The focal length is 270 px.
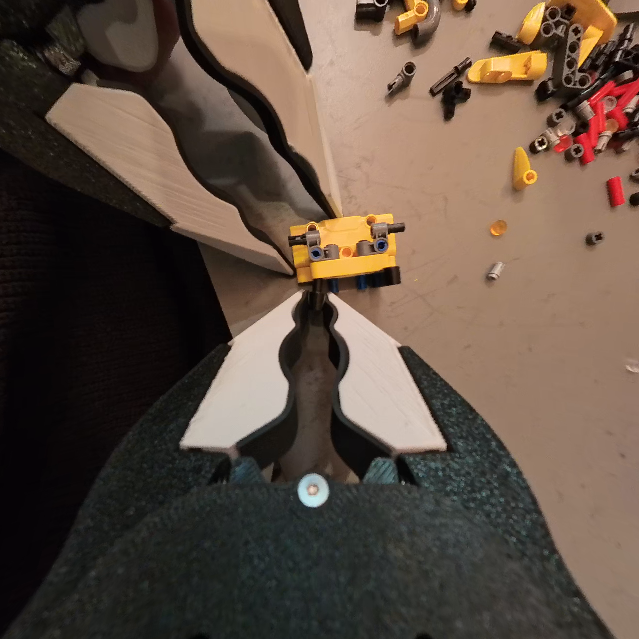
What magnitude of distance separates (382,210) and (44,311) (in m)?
0.186

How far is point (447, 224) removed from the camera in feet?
0.510

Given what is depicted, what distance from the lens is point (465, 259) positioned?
157 millimetres

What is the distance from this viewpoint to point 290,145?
10.8 cm

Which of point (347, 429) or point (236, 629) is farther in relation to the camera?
point (347, 429)

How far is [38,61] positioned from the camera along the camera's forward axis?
0.070 meters

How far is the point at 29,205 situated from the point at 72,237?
0.021 metres

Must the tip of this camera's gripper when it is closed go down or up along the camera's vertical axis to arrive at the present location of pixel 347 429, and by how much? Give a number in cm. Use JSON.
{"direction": "down", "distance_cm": 4.4}

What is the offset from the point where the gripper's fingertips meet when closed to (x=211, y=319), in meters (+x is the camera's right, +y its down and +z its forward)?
(-0.067, 0.015, 0.013)

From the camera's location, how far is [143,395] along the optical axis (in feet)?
0.556

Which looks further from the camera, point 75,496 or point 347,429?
point 75,496

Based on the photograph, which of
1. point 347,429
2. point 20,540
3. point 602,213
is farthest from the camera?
point 602,213

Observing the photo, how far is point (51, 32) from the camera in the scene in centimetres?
6.7

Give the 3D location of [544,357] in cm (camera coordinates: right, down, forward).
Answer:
(13.5, 2.3, 16.1)

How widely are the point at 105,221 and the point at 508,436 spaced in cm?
27.1

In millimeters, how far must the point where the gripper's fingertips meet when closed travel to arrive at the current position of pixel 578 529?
218

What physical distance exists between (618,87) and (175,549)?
0.272 meters

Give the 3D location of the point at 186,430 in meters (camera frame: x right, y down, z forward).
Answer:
(-0.033, 0.028, 0.067)

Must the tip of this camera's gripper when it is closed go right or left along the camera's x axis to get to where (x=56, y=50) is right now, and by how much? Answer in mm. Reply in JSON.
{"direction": "left", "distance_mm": 71}

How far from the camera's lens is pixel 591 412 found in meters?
0.163

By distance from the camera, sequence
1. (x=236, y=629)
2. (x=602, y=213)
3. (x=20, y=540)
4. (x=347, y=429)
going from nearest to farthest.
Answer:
(x=236, y=629) → (x=347, y=429) → (x=20, y=540) → (x=602, y=213)

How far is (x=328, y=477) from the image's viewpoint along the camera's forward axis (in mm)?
162

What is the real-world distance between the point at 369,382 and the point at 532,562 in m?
0.047

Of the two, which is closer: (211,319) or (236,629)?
(236,629)

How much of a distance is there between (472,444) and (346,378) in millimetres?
36

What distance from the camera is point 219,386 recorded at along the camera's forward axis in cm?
7.9

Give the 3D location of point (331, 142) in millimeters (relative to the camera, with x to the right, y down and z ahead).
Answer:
(7, -100, 151)
